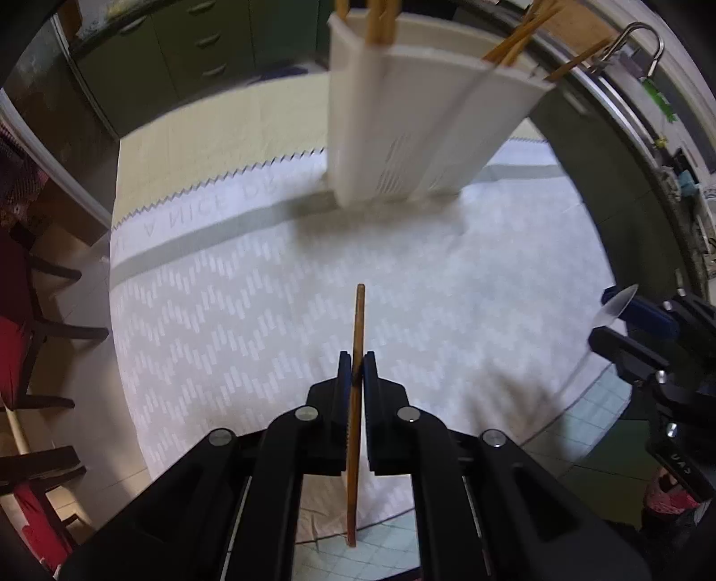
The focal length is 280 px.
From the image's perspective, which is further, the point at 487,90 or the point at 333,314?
the point at 333,314

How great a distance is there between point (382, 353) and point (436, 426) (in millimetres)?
139

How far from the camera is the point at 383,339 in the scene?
0.701 feet

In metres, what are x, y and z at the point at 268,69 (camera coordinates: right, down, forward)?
(-0.525, -1.357, 1.185)

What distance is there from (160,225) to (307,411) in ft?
0.80

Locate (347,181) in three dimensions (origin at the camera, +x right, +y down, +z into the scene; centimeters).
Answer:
(-0.6, -8.4, 19.3)

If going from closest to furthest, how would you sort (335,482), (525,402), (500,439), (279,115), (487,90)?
1. (500,439)
2. (487,90)
3. (335,482)
4. (525,402)
5. (279,115)

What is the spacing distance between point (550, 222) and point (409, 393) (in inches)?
10.59

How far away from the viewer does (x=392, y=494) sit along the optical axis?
18.3 cm

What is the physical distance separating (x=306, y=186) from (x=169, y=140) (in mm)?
200

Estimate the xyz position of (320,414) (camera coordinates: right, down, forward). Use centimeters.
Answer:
(-1.1, 3.7, 7.9)

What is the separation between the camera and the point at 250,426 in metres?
0.18

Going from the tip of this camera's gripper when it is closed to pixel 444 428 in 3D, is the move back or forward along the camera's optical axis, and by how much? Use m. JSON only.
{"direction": "back", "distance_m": 0.060}

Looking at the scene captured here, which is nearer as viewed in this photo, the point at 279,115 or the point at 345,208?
the point at 345,208

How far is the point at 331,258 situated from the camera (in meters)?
0.23

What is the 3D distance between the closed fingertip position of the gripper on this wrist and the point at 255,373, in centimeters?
10.3

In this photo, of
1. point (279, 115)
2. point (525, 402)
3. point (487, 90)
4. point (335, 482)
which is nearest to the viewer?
point (487, 90)

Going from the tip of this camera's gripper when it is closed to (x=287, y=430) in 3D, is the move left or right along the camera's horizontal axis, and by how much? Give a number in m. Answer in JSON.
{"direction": "left", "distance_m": 0.020}

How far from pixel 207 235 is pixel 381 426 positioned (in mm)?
219

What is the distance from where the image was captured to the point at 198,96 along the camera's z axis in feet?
3.52

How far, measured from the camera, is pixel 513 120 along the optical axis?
14.4cm

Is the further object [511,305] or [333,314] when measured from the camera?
[511,305]

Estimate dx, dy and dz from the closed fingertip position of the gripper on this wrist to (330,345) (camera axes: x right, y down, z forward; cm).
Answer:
(-1.9, 0.5, 7.7)

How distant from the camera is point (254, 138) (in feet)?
0.81

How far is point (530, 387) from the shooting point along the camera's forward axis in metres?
0.22

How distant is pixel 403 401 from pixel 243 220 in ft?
0.67

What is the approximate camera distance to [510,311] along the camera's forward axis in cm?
23.4
